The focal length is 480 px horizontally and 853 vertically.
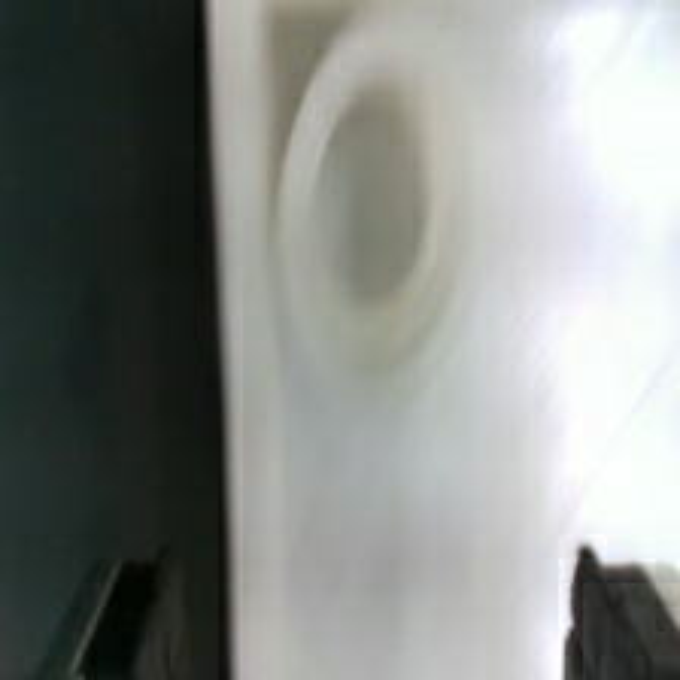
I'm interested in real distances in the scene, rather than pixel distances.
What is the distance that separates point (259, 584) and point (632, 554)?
9.2 cm

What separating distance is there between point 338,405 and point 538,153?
2.10 inches

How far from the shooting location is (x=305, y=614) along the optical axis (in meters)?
0.116

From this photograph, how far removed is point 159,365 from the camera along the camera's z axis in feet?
0.350

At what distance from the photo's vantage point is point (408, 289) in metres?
0.107

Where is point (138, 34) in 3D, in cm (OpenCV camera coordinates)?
(-4.1, -3.4, 9.6)

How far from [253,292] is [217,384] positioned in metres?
0.015

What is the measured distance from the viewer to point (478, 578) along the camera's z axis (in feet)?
0.385

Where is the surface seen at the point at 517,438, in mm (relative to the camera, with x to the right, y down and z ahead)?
(40, 14, 112)

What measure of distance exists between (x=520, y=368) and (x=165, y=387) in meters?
0.080

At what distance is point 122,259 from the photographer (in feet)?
0.337

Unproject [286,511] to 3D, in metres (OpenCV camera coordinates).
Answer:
(-0.014, 0.023, 0.112)

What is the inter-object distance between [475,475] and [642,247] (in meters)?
0.046

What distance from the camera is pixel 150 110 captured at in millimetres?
99

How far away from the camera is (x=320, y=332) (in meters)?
0.107

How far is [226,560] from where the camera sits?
0.373ft

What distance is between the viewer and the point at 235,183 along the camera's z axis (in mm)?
102

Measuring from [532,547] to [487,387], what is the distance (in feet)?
0.088
